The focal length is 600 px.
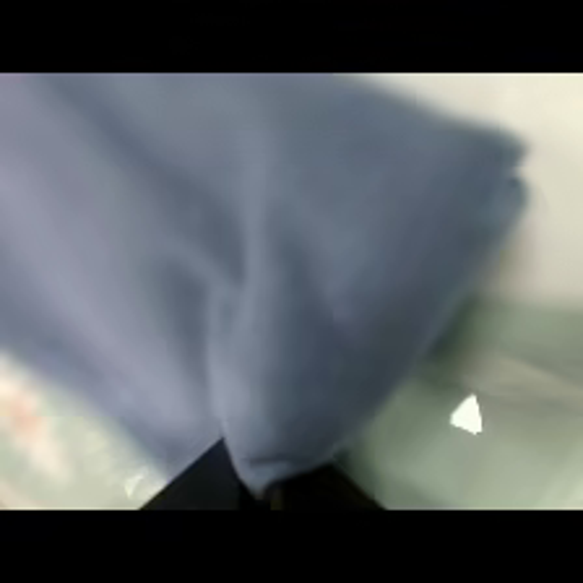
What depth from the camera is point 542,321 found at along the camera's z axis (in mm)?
148

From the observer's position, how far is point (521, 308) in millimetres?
151

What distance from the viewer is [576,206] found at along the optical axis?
4.93 inches

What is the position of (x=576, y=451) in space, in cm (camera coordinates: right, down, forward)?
(8.4, 3.3, 15.5)

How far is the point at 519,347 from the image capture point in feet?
0.514

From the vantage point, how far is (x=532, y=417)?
0.163 meters

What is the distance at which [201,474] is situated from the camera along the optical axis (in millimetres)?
147

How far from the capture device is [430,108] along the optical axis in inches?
5.84

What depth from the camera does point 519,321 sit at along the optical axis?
0.153m

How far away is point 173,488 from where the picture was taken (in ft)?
0.463

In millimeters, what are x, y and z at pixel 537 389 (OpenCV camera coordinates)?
(75, 17, 158)
